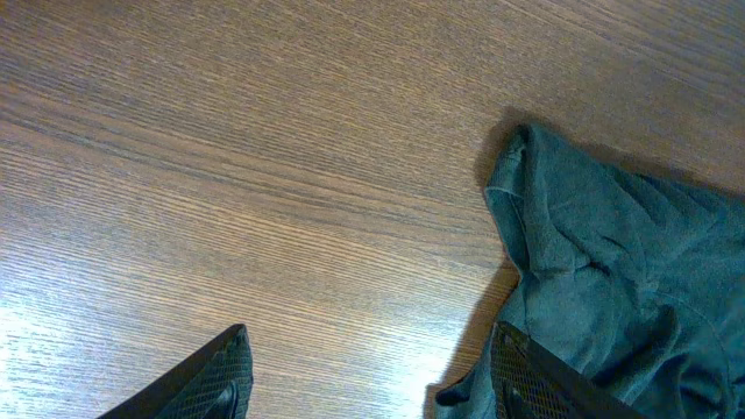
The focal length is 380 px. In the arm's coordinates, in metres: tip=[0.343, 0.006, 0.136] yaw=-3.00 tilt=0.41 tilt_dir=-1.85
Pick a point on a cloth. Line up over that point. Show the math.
Cloth: at (624, 240)
Where the gripper would land: (331, 244)
Offset right in the image ≈ 0.209 m
Offset up in the image ≈ -0.001 m
Image right, in the arm's axes = (cos(yaw), sin(yaw)) = (cos(-3.00), sin(-3.00)) = (-0.990, -0.141)
Image up, in the arm's axes = (-sin(yaw), cos(yaw)) = (0.141, -0.990)
Move = offset right × image right + offset up × image up = 0.209 × (-0.990, -0.141) + (-0.001) × (0.141, -0.990) = (-0.207, -0.028) m
Target = tip + move = (0.343, 0.006) + (-0.207, -0.028) = (0.136, -0.022) m
Distance to move = √((-0.207)² + (-0.028)²) = 0.209 m
Lined up already (within 0.02 m)? 0.209 ≥ 0.02, so no
